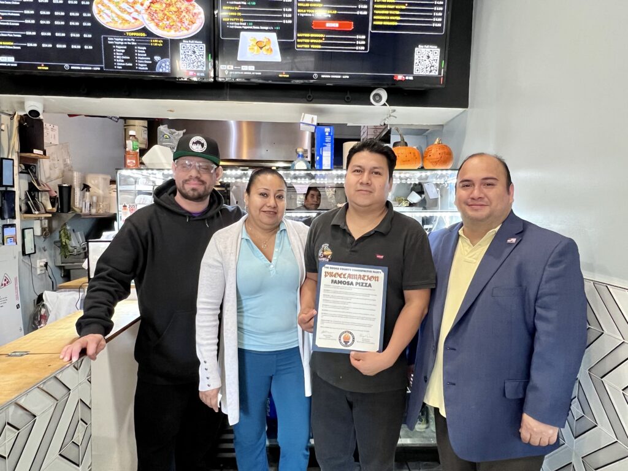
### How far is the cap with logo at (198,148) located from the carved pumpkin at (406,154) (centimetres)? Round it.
Estimated: 95 centimetres.

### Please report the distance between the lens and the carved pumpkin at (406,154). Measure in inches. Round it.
Roughly 75 inches.

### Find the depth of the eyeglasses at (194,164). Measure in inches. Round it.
59 inches or so.

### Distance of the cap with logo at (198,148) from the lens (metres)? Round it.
1.50 metres from the camera.

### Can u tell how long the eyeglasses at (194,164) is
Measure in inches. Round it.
About 6 inches.

